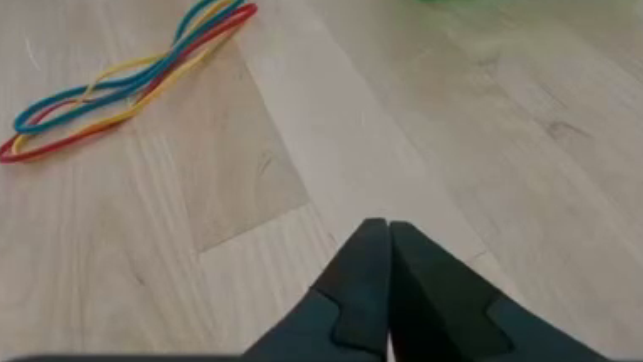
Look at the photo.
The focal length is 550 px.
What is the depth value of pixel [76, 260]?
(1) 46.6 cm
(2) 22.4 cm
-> 2
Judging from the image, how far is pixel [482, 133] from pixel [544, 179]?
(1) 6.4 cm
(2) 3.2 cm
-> 2
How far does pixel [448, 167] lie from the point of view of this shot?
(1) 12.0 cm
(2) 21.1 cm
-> 2
